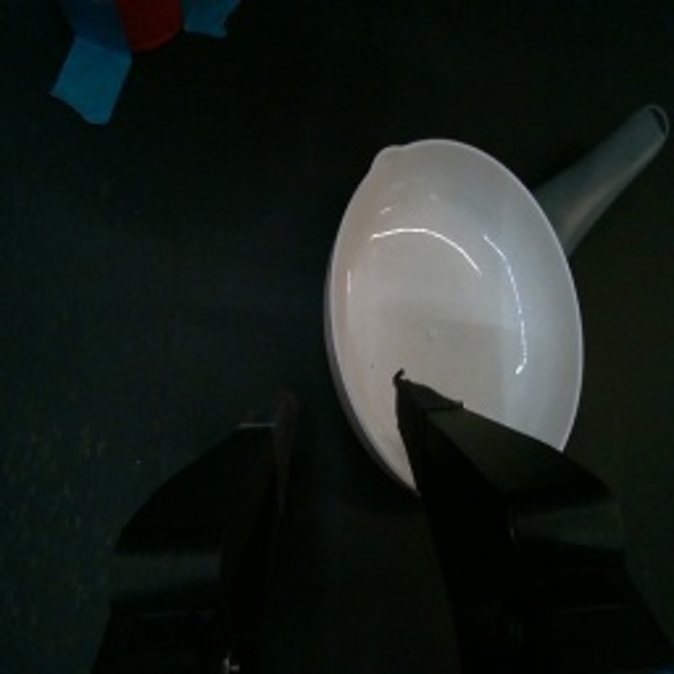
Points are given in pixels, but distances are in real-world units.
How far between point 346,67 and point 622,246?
0.16m

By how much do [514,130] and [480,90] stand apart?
0.074 feet

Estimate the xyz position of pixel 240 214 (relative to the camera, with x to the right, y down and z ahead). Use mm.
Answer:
(-40, -39, 169)

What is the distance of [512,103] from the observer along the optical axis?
8.18 inches

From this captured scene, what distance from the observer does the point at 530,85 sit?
0.697ft

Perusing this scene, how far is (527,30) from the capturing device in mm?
217

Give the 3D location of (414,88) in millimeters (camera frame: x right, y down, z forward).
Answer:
(36, -90, 196)

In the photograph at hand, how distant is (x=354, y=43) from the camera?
0.19m

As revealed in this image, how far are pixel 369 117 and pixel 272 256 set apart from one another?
0.225ft

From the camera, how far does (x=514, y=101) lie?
209 mm

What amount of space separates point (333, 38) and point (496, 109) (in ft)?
0.28

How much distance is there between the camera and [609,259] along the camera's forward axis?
0.21 meters

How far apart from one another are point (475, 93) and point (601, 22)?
0.09 m

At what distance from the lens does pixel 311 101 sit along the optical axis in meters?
0.18

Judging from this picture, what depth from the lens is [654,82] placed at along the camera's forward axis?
0.23 m

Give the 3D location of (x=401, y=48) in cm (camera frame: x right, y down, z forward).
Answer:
(3.0, -10.6, 19.8)

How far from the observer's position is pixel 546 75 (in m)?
0.22
